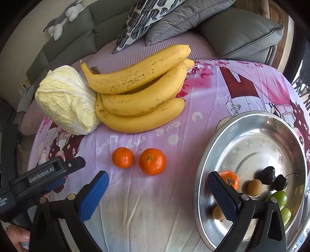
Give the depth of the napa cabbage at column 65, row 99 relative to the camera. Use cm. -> approx. 15 centimetres
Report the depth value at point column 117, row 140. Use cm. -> approx. 25 centimetres
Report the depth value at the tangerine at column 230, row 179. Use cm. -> approx. 13 centimetres
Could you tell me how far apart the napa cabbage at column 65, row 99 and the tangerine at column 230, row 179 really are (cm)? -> approx. 28 centimetres
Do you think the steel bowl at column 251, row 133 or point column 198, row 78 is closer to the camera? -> the steel bowl at column 251, row 133
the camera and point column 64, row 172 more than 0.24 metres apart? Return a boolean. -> false
